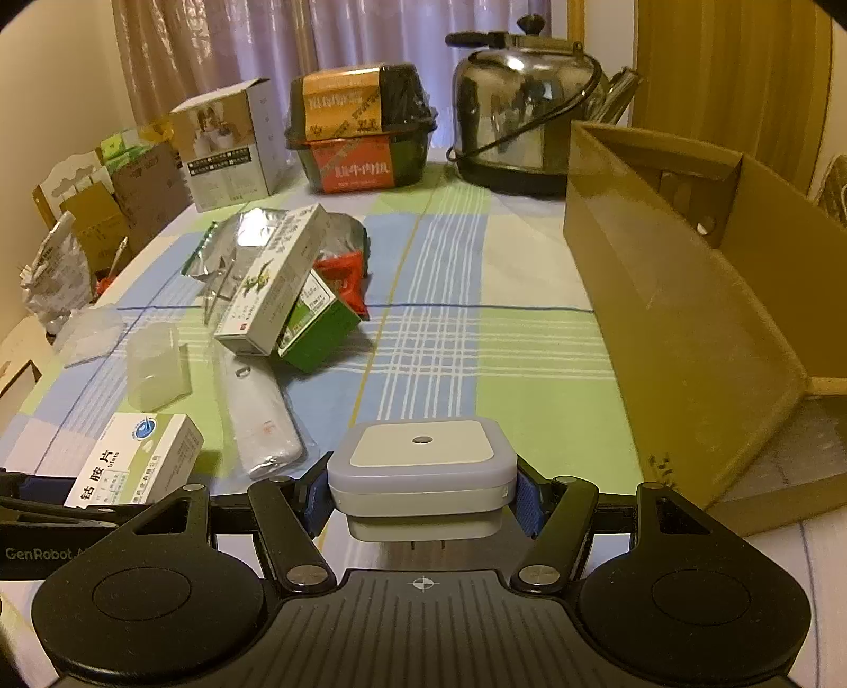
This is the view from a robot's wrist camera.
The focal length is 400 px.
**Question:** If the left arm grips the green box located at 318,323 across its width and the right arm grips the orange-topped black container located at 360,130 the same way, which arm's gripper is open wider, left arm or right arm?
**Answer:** right arm

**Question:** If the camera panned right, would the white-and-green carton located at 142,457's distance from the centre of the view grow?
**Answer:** yes

